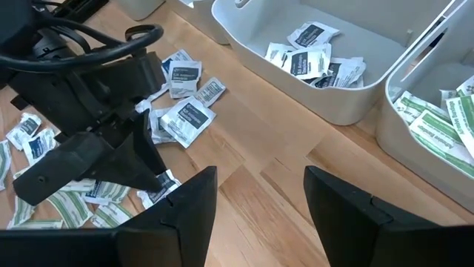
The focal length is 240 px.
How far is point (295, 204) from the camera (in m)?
0.233
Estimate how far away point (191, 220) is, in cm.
6.8
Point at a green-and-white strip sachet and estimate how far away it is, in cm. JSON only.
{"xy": [68, 202], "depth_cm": 30.5}
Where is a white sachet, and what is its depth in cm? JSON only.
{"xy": [188, 118], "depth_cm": 30.2}
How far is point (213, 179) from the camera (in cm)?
9.4
